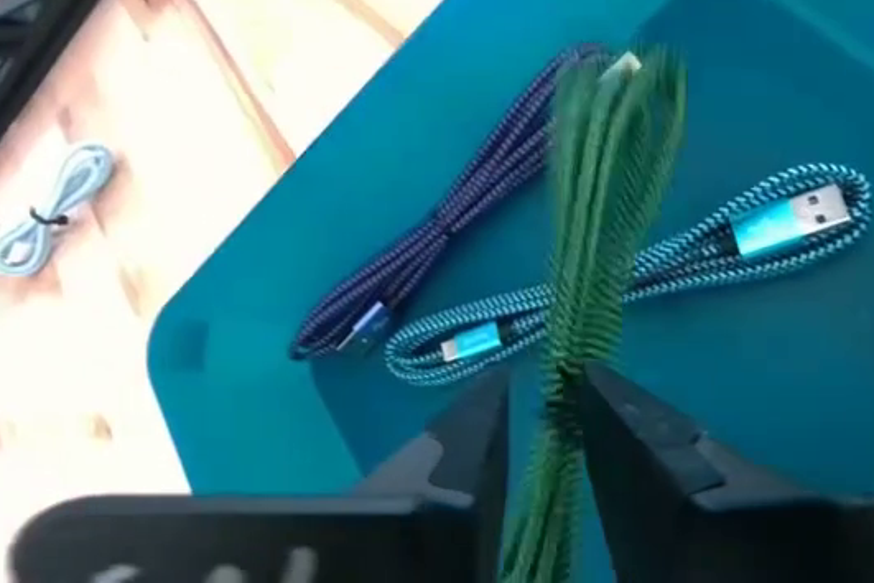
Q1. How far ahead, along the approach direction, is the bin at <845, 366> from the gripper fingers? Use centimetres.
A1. about 4.4 centimetres

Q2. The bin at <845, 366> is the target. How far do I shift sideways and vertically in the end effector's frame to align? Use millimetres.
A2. right 92 millimetres, down 21 millimetres

